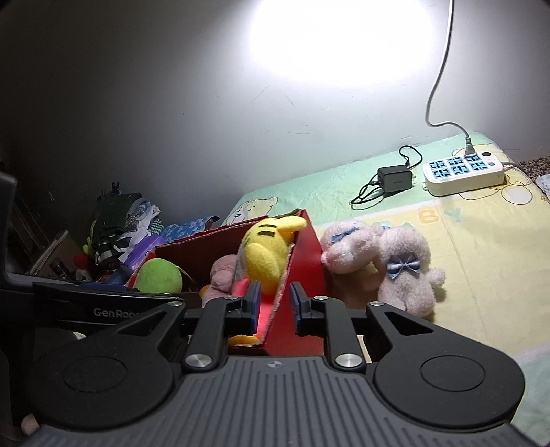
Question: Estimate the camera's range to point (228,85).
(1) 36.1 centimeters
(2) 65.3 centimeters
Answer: (2)

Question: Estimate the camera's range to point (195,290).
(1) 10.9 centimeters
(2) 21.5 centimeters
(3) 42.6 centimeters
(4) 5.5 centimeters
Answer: (3)

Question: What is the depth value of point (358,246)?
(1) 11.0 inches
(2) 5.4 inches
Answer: (1)

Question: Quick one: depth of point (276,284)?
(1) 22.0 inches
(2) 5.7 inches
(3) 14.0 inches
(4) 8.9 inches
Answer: (4)

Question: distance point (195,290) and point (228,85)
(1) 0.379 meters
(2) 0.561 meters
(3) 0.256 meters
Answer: (2)

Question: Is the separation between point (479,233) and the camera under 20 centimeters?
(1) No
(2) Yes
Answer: (1)

